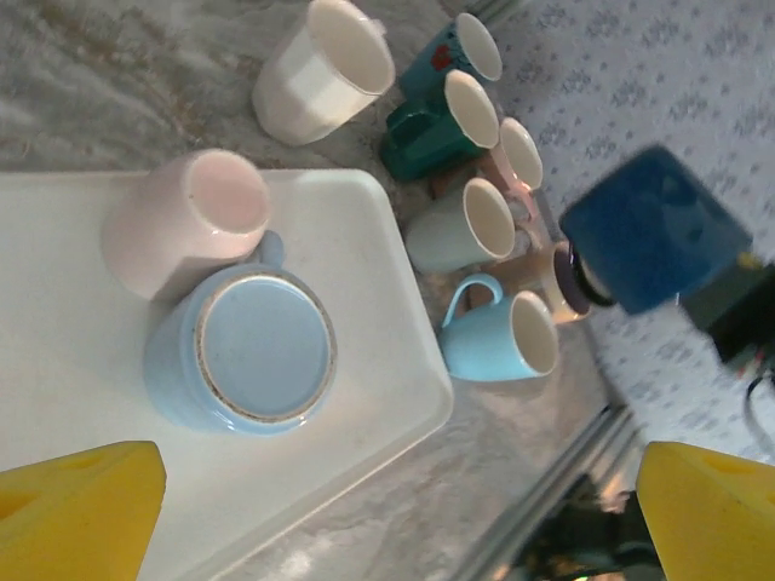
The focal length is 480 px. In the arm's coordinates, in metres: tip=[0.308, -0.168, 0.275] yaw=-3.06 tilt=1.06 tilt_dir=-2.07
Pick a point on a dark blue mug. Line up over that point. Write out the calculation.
Dark blue mug: at (652, 233)
Going straight down, the gripper lands at: (83, 469)
Error right in the image ≈ 0.225 m
Error up in the image ≈ 0.138 m
Image right, in the arm's axes = (cos(yaw), sin(yaw)) = (cos(-3.06), sin(-3.06)) = (-0.997, -0.082)
Image up, in the arm's axes = (-sin(yaw), cos(yaw)) = (0.082, -0.997)
Move = error right · image right + error up · image up = 0.225 · (-0.997, -0.082) + 0.138 · (0.082, -0.997) = (-0.213, -0.156) m
Goal = tip + move = (0.308, -0.168) + (-0.213, -0.156) = (0.095, -0.324) m
Length of the move = √((-0.213)² + (-0.156)²) = 0.264 m
Already lined up (within 0.02 m)? 0.264 ≥ 0.02, so no
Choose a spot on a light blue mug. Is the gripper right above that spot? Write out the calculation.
Light blue mug: at (504, 339)
Going straight down, the gripper lands at: (83, 469)
Error right in the image ≈ 0.294 m
Error up in the image ≈ 0.115 m
Image right, in the arm's axes = (cos(yaw), sin(yaw)) = (cos(-3.06), sin(-3.06)) = (-0.997, -0.082)
Image up, in the arm's axes = (-sin(yaw), cos(yaw)) = (0.082, -0.997)
Move = error right · image right + error up · image up = 0.294 · (-0.997, -0.082) + 0.115 · (0.082, -0.997) = (-0.284, -0.139) m
Goal = tip + move = (0.308, -0.168) + (-0.284, -0.139) = (0.024, -0.307) m
Length of the move = √((-0.284)² + (-0.139)²) = 0.316 m
Lined up (within 0.02 m)? 0.316 ≥ 0.02, so no
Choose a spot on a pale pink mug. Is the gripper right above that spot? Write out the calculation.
Pale pink mug: at (195, 217)
Going straight down, the gripper lands at: (83, 469)
Error right in the image ≈ 0.005 m
Error up in the image ≈ 0.124 m
Image right, in the arm's axes = (cos(yaw), sin(yaw)) = (cos(-3.06), sin(-3.06)) = (-0.997, -0.082)
Image up, in the arm's axes = (-sin(yaw), cos(yaw)) = (0.082, -0.997)
Move = error right · image right + error up · image up = 0.005 · (-0.997, -0.082) + 0.124 · (0.082, -0.997) = (0.005, -0.124) m
Goal = tip + move = (0.308, -0.168) + (0.005, -0.124) = (0.313, -0.292) m
Length of the move = √(0.005² + (-0.124)²) = 0.124 m
Lined up (within 0.02 m)? 0.124 ≥ 0.02, so no
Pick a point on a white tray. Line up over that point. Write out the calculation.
White tray: at (74, 329)
Going straight down, the gripper lands at: (83, 469)
Error right in the image ≈ -0.022 m
Error up in the image ≈ 0.079 m
Image right, in the arm's axes = (cos(yaw), sin(yaw)) = (cos(-3.06), sin(-3.06)) = (-0.997, -0.082)
Image up, in the arm's axes = (-sin(yaw), cos(yaw)) = (0.082, -0.997)
Move = error right · image right + error up · image up = -0.022 · (-0.997, -0.082) + 0.079 · (0.082, -0.997) = (0.028, -0.077) m
Goal = tip + move = (0.308, -0.168) + (0.028, -0.077) = (0.336, -0.245) m
Length of the move = √(0.028² + (-0.077)²) = 0.082 m
Already lined up (within 0.02 m)? 0.082 ≥ 0.02, so no
